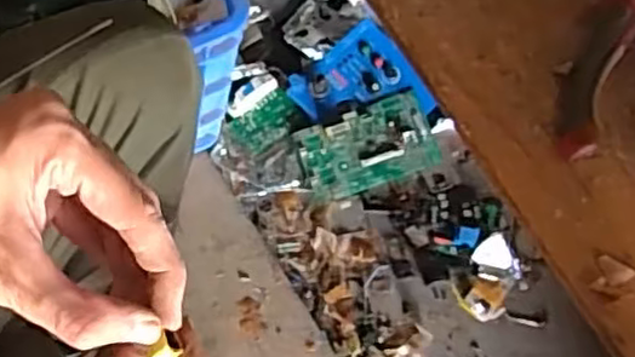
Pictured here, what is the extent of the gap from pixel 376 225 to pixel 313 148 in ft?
0.46

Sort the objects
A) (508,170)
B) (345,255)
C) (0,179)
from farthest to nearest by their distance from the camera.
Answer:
(345,255) > (508,170) > (0,179)

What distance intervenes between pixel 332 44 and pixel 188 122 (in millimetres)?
600

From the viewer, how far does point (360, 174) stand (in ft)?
3.63

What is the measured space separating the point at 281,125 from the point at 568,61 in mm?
758

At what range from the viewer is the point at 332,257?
1.10 m

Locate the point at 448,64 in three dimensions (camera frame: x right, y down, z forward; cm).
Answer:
(6.2, -5.4, 38.8)

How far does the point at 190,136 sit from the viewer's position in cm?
59.5

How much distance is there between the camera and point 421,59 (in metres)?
0.39

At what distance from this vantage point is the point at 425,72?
388 mm

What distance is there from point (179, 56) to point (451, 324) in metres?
0.67

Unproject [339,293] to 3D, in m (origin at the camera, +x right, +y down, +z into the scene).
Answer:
(0.028, 0.158, 1.084)

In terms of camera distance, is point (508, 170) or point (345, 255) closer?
point (508, 170)

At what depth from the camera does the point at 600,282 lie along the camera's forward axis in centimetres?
36.5

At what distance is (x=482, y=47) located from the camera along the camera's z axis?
39.3 cm

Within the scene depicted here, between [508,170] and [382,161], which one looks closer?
[508,170]

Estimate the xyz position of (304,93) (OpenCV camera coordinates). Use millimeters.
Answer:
(-21, -120, 1130)

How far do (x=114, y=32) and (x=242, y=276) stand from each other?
0.56 metres

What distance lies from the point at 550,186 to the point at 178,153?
0.30 metres

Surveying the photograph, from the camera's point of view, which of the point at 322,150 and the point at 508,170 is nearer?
the point at 508,170

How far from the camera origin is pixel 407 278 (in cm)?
110.4

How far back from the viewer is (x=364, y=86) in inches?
44.57

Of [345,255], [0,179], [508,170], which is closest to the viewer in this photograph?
[0,179]
